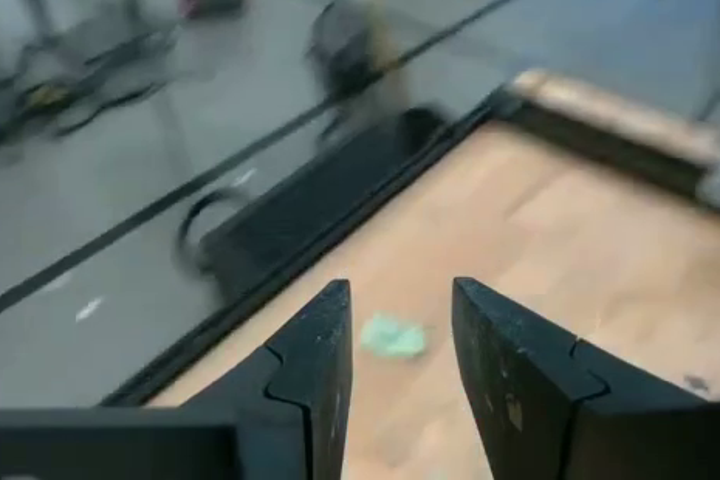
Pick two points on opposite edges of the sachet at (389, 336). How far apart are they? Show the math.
Physical size: about 5.9 cm
Opposite edges: (363, 332), (426, 343)
Apparent size = sqrt((426 - 363)^2 + (343 - 332)^2) = 64 px
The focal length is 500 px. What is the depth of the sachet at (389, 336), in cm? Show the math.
Distance = focal length * physical size / apparent size = 500 * 5.9 / 64 = 46.1 cm
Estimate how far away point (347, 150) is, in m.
1.110
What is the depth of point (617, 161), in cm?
63.4
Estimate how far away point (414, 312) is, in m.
0.491
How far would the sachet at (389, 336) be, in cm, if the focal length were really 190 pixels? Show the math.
Distance = focal length * physical size / apparent size = 190 * 5.9 / 64 = 17.5 cm
